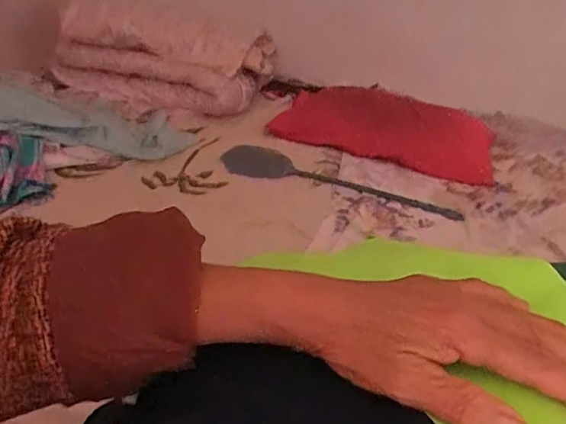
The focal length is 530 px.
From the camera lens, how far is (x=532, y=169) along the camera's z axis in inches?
49.72

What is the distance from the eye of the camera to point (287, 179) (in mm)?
1103

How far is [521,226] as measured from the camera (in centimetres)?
103.6

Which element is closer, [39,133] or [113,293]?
[113,293]

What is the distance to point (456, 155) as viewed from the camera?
1242mm

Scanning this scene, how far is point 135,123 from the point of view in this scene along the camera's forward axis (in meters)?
1.363

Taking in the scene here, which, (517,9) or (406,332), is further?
(517,9)

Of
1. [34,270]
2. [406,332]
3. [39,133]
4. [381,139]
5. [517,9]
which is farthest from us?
[517,9]

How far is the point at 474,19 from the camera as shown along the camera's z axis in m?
1.692

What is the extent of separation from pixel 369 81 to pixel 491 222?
2.797 feet

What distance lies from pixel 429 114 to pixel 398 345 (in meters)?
1.089

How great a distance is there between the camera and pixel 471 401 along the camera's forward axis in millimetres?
239

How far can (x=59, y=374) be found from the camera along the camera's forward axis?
28.2cm

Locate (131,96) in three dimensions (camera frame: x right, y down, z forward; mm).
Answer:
(-385, -294, 1354)

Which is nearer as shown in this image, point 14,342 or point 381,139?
point 14,342

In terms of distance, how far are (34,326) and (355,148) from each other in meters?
1.057

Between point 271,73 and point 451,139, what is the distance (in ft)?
2.089

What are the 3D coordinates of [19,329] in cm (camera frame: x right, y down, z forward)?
(-13.6, 6.0, 27.4)

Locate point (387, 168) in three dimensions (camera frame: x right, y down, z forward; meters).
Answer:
(0.242, -0.100, 1.236)

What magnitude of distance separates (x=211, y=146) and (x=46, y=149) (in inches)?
14.23

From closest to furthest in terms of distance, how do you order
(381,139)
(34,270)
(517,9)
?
(34,270)
(381,139)
(517,9)

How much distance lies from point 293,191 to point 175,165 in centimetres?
28.9

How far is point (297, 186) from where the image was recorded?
1.085 m
